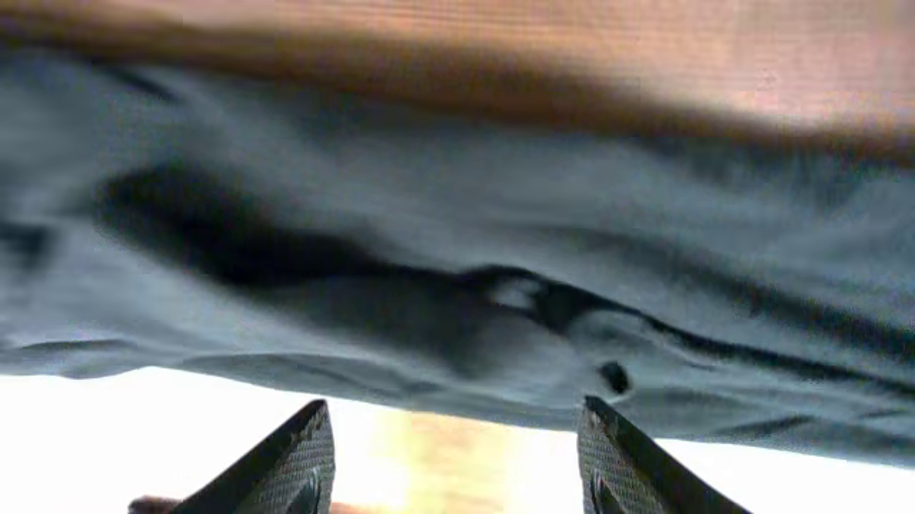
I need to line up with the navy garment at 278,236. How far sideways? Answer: That's 8.0 centimetres to the left.
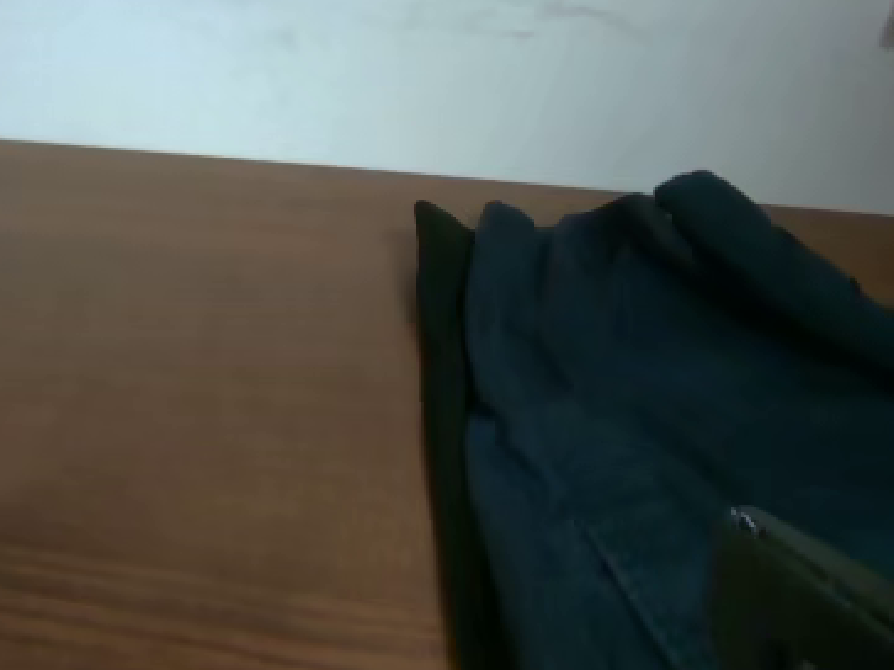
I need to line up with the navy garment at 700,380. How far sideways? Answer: That's 17.9 centimetres to the right.
